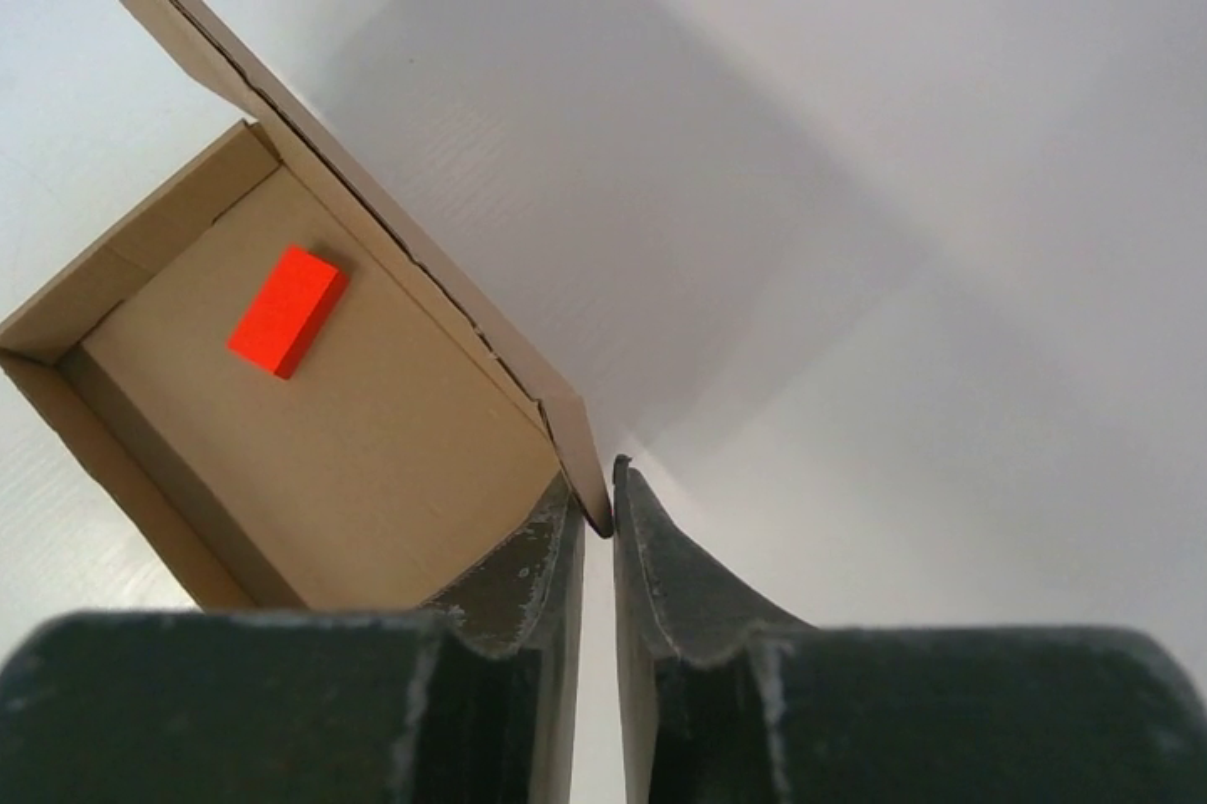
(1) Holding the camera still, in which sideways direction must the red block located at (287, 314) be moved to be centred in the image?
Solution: Right.
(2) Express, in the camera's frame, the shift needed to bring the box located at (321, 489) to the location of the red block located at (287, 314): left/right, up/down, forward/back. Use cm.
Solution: Left: 1.3 cm, up: 7.1 cm, back: 0.2 cm.
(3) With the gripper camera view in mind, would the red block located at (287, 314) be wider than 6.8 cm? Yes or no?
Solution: No.
